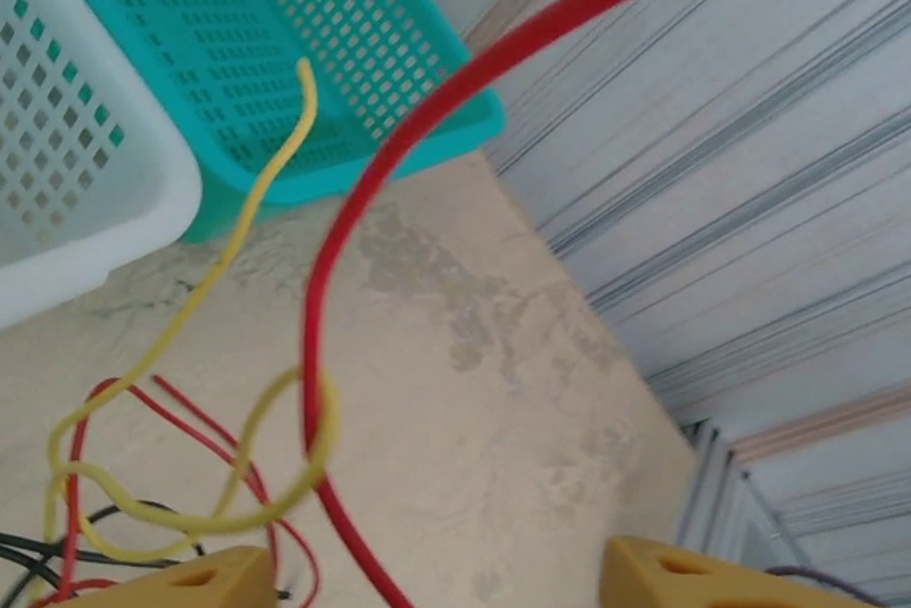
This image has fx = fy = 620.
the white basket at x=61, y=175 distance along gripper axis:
19.9cm
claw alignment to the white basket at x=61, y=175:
left: 16.0cm, then up: 2.0cm
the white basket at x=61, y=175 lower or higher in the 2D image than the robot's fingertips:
higher
